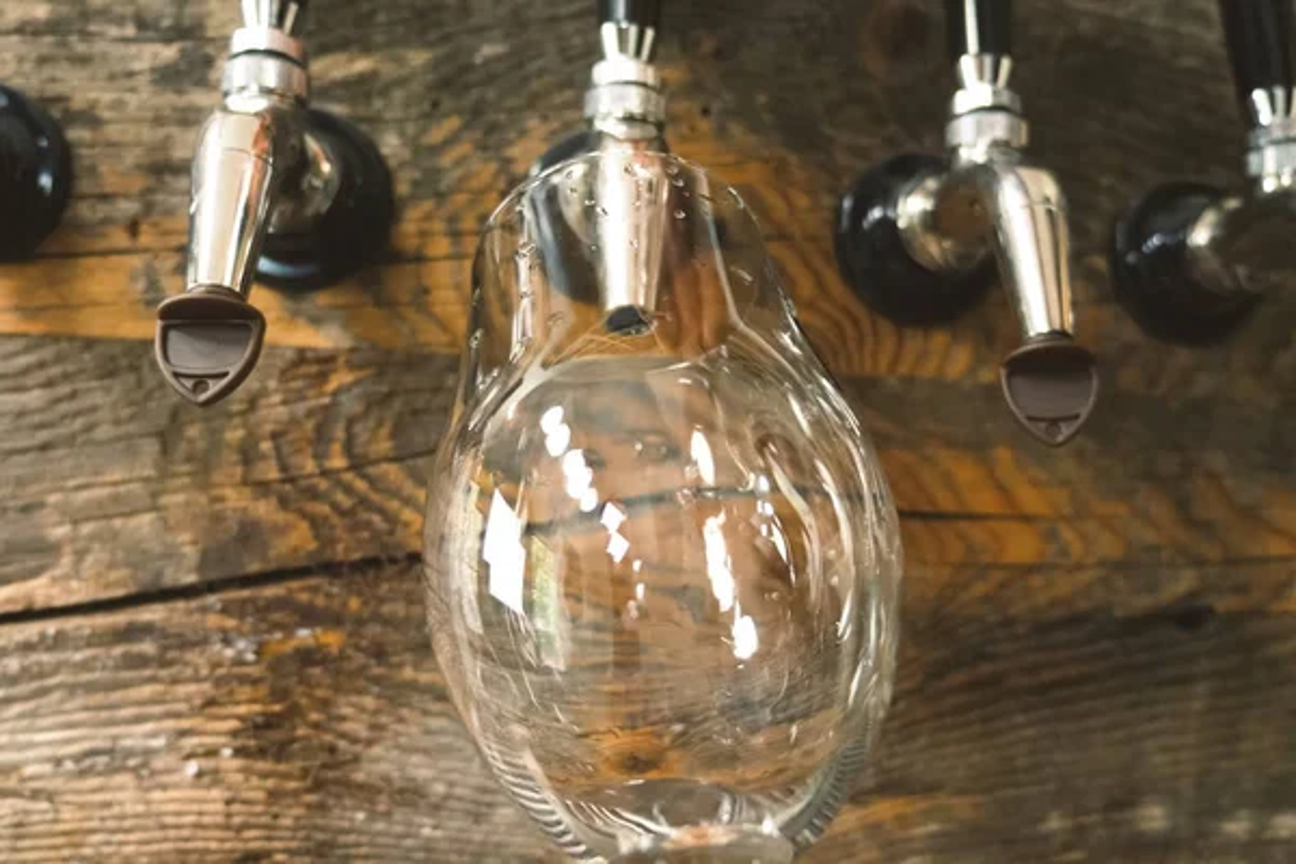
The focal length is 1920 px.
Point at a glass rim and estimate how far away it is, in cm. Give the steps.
Location: (592, 156)
Edge pixels: (487, 217), (731, 184)
Apparent span = √((731 - 487)² + (217 - 184)²) = 246 px
Physical span ≈ 7.4 cm
Depth = focal length · physical span / apparent span = 1920 · 7.4 / 246 = 57.8 cm
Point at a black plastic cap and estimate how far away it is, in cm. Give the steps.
Location: (342, 219)
Edge pixels: (303, 290), (368, 137)
Apparent span = √((368 - 303)² + (290 - 137)²) = 166 px
Physical span ≈ 5.9 cm
Depth = focal length · physical span / apparent span = 1920 · 5.9 / 166 = 68.2 cm
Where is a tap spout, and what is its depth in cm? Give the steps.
Location: (1029, 245)
Edge pixels: (1007, 165), (1055, 338)
Apparent span = √((1055 - 1007)² + (338 - 165)²) = 180 px
Physical span ≈ 5.4 cm
Depth = focal length · physical span / apparent span = 1920 · 5.4 / 180 = 57.6 cm
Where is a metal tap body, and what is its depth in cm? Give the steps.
Location: (994, 204)
Edge pixels: (960, 59), (1033, 340)
Apparent span = √((1033 - 960)² + (340 - 59)²) = 290 px
Physical span ≈ 9.2 cm
Depth = focal length · physical span / apparent span = 1920 · 9.2 / 290 = 60.9 cm
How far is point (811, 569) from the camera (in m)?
0.53
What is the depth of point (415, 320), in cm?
68.8
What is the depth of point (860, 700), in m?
0.54
